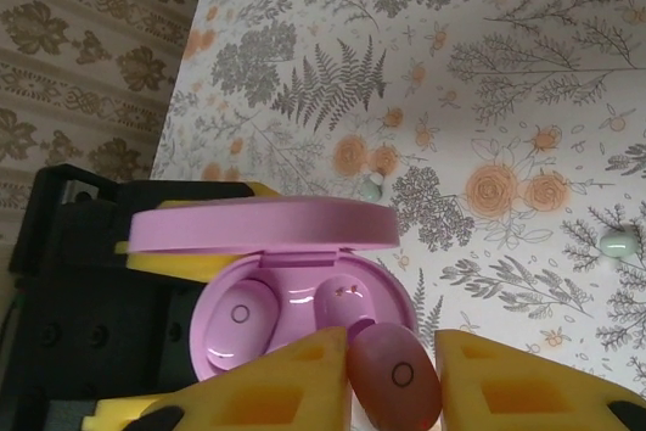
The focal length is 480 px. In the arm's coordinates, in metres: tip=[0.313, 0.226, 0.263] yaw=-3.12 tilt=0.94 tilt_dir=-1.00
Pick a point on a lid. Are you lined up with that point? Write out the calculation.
Lid: at (263, 228)
Where the gripper would land if lowered vertically: (394, 351)
Offset right in the picture ≈ -0.010 m
Offset up in the picture ≈ 0.021 m
Picture right, in the arm's axes = (cos(yaw), sin(yaw)) = (cos(-3.12), sin(-3.12)) = (-1.000, -0.022)
Picture up, in the arm's axes = (-sin(yaw), cos(yaw)) = (0.022, -1.000)
Move = offset right × picture right + offset up × picture up = -0.010 × (-1.000, -0.022) + 0.021 × (0.022, -1.000) = (0.010, -0.021) m
New position = tip + move = (0.313, 0.226) + (0.010, -0.021) = (0.323, 0.205) m
Distance to move = √(0.010² + (-0.021)²) = 0.023 m
Lined up (within 0.02 m)? 0.023 ≥ 0.02, so no
